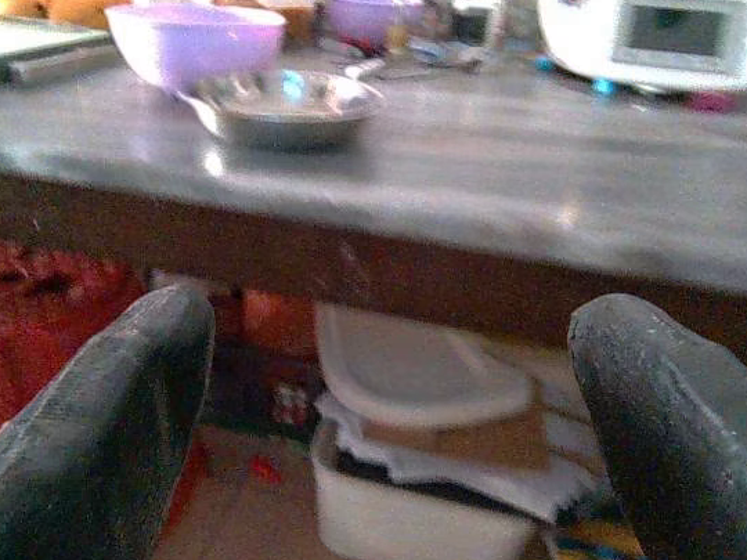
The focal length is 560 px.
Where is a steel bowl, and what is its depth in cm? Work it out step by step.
Position in the image: (251, 116)
Endpoints: (195, 109), (378, 109)
Span in pixels = 378 − 195 = 183 px
Physical span ≈ 12.0 cm
Distance = focal length × physical span / span in pixels = 560 × 12.0 / 183 = 36.7 cm
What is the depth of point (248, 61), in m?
0.431
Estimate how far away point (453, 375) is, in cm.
83.2
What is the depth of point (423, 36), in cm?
76.7
